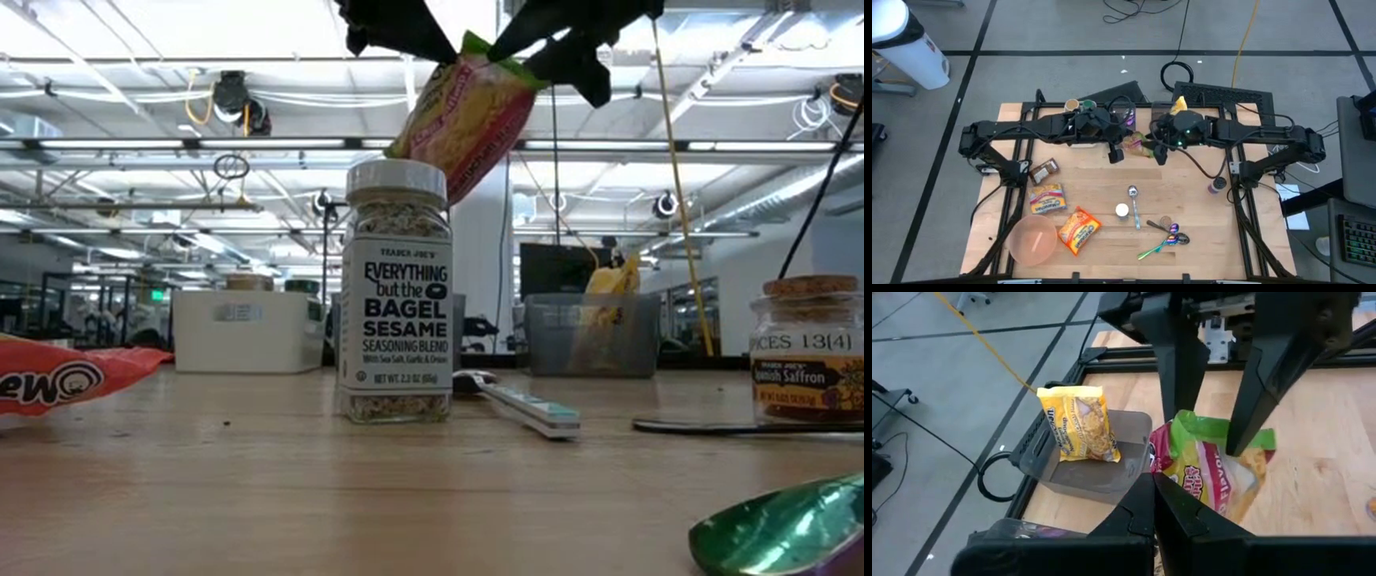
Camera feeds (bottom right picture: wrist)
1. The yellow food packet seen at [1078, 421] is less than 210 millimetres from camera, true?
Nope
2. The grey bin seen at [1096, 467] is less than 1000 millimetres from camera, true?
Yep
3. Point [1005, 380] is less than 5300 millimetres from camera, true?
Yep
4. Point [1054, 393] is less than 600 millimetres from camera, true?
Yep
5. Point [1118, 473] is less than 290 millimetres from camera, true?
Nope
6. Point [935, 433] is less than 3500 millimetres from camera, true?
Yep
